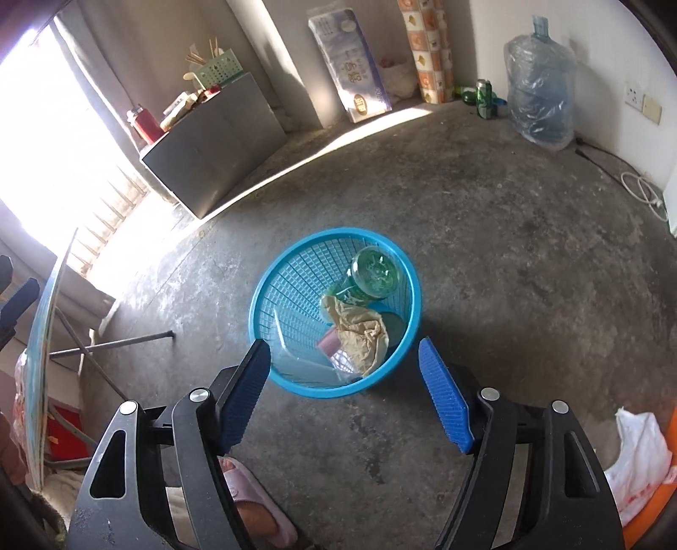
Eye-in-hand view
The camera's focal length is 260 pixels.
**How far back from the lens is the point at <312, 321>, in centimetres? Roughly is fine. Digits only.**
49

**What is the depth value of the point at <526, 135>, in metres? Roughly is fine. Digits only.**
0.66

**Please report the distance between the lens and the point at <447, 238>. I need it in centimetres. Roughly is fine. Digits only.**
57

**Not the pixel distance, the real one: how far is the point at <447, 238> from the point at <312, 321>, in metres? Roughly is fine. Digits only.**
0.35

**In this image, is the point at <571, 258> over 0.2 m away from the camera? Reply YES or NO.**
YES.

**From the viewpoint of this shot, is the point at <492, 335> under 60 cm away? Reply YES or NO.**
YES.

